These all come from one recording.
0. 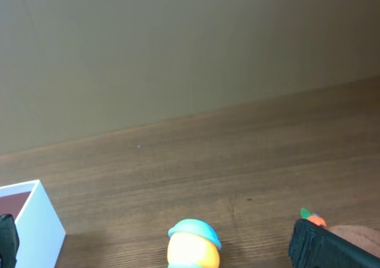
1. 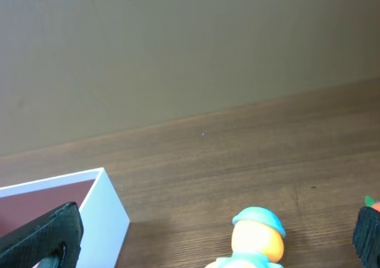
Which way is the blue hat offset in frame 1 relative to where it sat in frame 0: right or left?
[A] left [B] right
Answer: [B]
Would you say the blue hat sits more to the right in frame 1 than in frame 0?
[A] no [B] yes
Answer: [B]
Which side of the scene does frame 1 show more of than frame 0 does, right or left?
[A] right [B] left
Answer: [B]
